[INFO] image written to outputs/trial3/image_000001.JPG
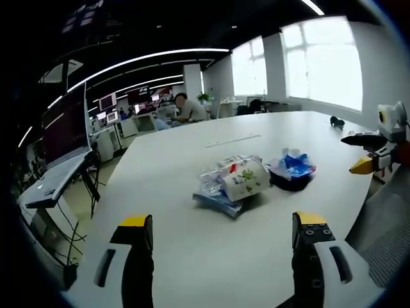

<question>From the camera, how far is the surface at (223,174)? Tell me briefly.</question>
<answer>Depth: 30.1 cm.</answer>
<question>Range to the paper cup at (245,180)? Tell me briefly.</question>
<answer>It's roughly 25.4 cm from the lens.</answer>
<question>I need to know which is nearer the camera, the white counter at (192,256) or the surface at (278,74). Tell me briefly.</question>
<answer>The white counter at (192,256) is in front.</answer>
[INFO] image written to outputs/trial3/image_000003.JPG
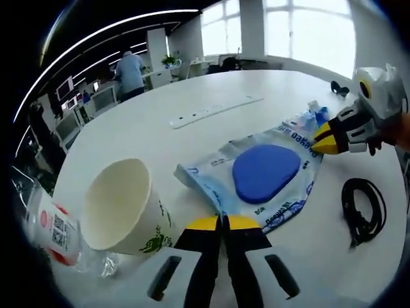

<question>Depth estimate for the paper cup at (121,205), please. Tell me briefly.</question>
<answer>About 9.2 cm.</answer>
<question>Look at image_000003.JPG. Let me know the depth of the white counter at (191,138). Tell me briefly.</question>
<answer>The camera is 24.6 cm from the white counter at (191,138).</answer>
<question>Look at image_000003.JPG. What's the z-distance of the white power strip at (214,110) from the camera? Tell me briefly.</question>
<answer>Around 33.0 cm.</answer>
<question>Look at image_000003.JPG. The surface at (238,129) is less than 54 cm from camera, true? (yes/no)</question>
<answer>Yes.</answer>
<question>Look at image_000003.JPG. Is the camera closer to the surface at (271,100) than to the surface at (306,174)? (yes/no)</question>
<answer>No.</answer>
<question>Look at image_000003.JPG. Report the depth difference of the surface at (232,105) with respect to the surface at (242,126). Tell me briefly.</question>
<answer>It's 8.3 cm deeper.</answer>
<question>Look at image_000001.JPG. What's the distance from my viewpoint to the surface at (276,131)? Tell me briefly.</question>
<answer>The camera is 72.0 cm from the surface at (276,131).</answer>
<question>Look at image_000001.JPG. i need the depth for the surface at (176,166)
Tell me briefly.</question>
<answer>That's 46.3 cm.</answer>
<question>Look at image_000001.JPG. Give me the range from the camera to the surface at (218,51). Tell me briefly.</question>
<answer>I'd estimate 357.7 cm.</answer>
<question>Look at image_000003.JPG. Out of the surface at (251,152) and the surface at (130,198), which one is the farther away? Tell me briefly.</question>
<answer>It's the surface at (251,152).</answer>
